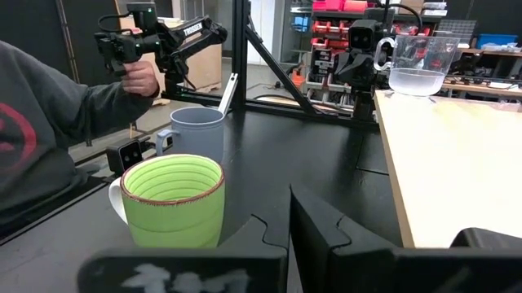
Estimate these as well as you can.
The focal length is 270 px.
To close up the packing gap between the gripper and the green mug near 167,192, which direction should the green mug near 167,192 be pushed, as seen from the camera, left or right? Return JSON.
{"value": "right"}
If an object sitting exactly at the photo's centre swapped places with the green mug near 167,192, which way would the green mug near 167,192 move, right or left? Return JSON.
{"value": "right"}
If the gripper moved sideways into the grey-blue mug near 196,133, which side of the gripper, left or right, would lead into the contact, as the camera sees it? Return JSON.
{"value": "left"}
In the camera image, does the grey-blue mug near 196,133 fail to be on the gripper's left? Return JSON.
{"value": "no"}
